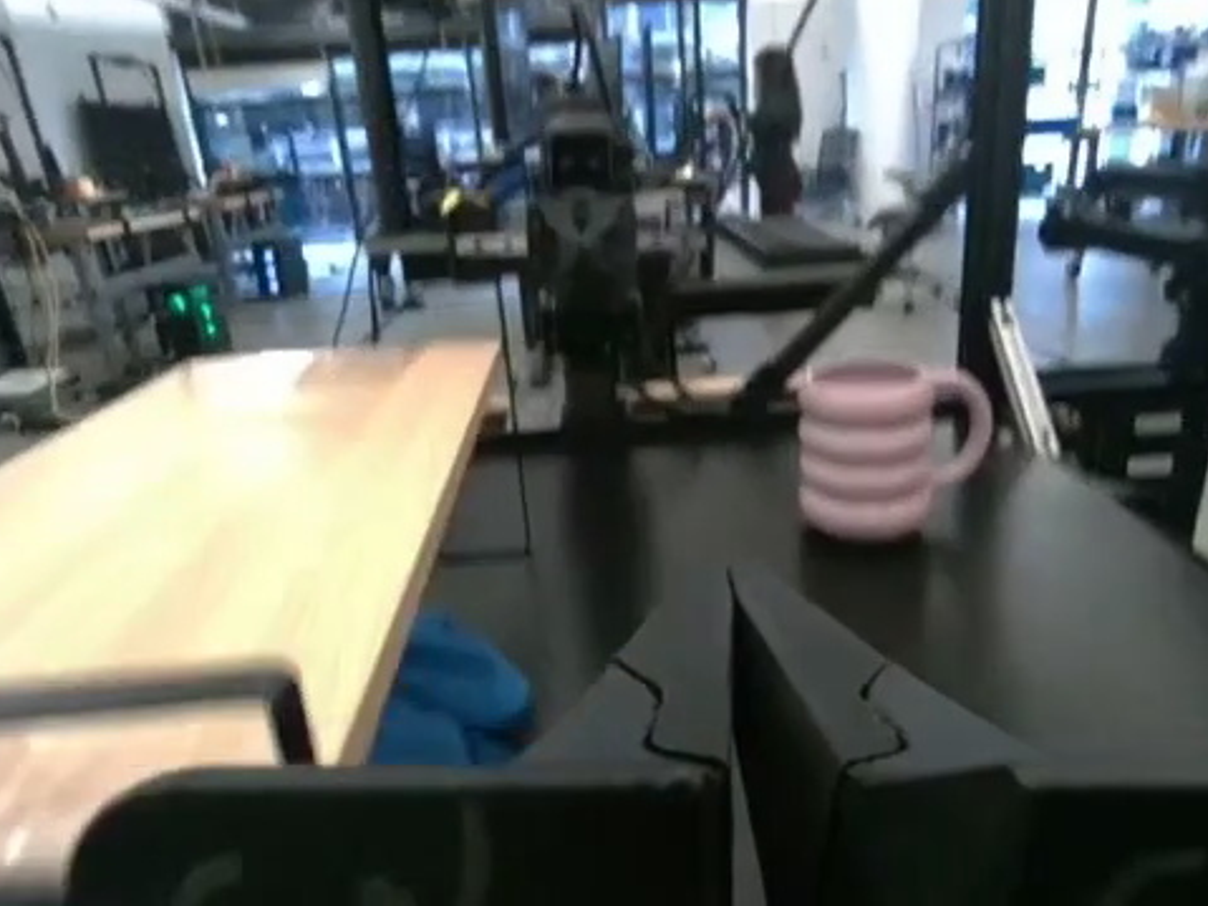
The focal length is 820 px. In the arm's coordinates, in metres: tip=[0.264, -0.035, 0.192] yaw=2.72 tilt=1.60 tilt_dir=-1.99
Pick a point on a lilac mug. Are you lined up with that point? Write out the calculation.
Lilac mug: at (873, 450)
Spot straight below the gripper: (734, 902)
Gap right in the picture ≈ 0.121 m
Gap up in the picture ≈ 0.392 m
Picture right, in the arm's axes = (cos(yaw), sin(yaw)) = (cos(2.72), sin(2.72)) = (-0.912, 0.409)
Picture up, in the arm's axes = (-sin(yaw), cos(yaw)) = (-0.409, -0.912)
Move = gap right × picture right + gap up × picture up = 0.121 × (-0.912, 0.409) + 0.392 × (-0.409, -0.912) = (-0.271, -0.308) m
Goal = tip + move = (0.264, -0.035) + (-0.271, -0.308) = (-0.007, -0.343) m
Distance to move = √((-0.271)² + (-0.308)²) = 0.410 m
Lined up (within 0.02 m)? 0.410 ≥ 0.02, so no
